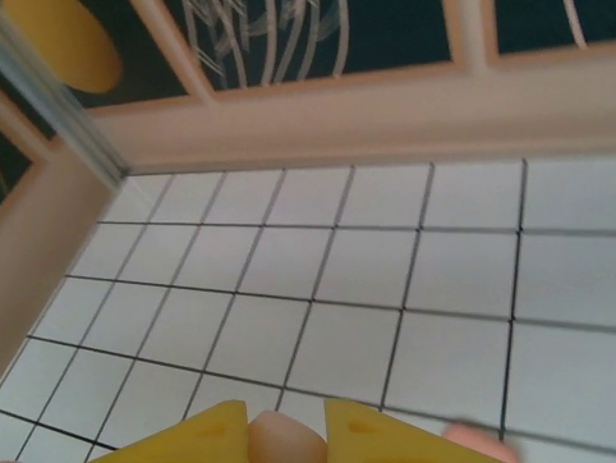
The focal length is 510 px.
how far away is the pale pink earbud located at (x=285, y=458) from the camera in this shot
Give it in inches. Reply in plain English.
The scene depth at the pale pink earbud located at (x=285, y=458) is 3.6 in.
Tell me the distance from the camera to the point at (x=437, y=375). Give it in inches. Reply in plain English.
The scene depth at the point at (x=437, y=375) is 17.9 in.
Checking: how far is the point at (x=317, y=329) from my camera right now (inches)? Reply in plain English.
The z-distance from the camera to the point at (x=317, y=329) is 20.7 in.
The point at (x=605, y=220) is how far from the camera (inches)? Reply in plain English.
The point at (x=605, y=220) appears at a camera distance of 19.4 in.
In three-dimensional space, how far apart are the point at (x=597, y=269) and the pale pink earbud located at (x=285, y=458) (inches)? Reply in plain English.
The 3D distance between the point at (x=597, y=269) and the pale pink earbud located at (x=285, y=458) comes to 18.0 in.
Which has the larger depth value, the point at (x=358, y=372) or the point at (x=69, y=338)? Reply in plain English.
Measured from the camera, the farther of the point at (x=358, y=372) and the point at (x=69, y=338) is the point at (x=69, y=338).
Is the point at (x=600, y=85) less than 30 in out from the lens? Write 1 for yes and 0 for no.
1
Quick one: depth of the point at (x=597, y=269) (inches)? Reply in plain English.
The depth of the point at (x=597, y=269) is 18.4 in.
